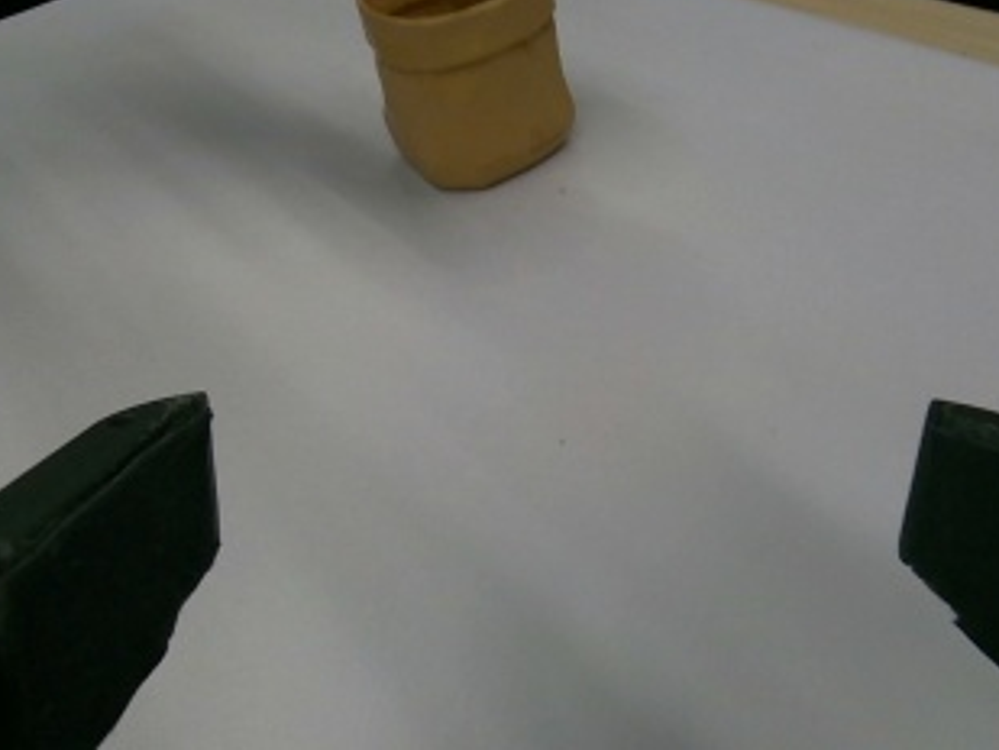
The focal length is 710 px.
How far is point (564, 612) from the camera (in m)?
0.188
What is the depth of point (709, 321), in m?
0.245
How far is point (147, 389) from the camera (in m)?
0.262
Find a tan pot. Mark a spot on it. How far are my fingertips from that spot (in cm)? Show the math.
Where the fingertips would meet: pixel (542, 402), depth ≈ 11.2 cm
Tan pot: pixel (467, 79), depth ≈ 27.0 cm
Ahead = object depth - fingertip depth = 27.0 - 11.2 = 15.8 cm
Right of the fingertips ≈ -1.6 cm
Down from the fingertips ≈ -11.5 cm
Total distance = sqrt(ahead^2 + right^2 + down^2) = sqrt(15.8^2 + (-1.6)^2 + (-11.5)^2) = 19.6 cm
